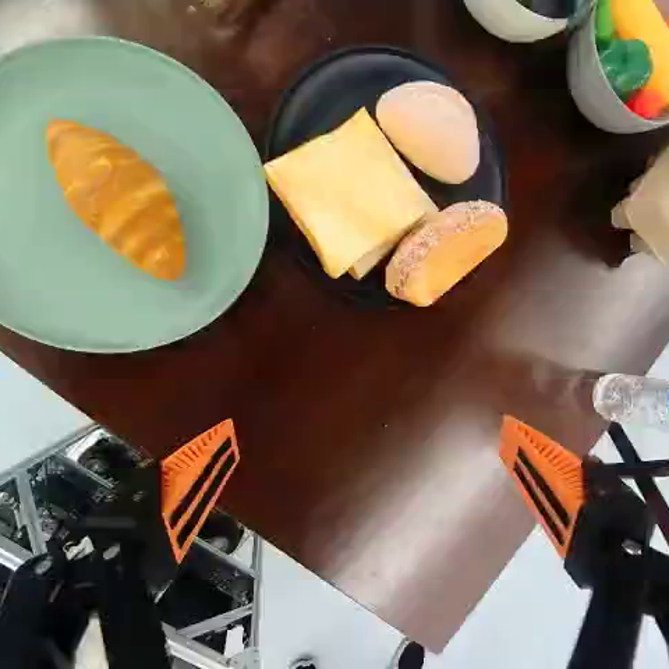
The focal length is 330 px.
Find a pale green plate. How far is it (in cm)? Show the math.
Position in the image: (213, 166)
Edges: (94, 38), (94, 351)
Apparent size = 351 - 38 = 313 px
Physical size ≈ 25.7 cm
Distance from the camera = focal length × physical size / apparent size = 330 × 25.7 / 313 = 27.1 cm
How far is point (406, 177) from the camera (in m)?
0.316
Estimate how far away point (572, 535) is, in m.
0.117
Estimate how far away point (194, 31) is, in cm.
29.4
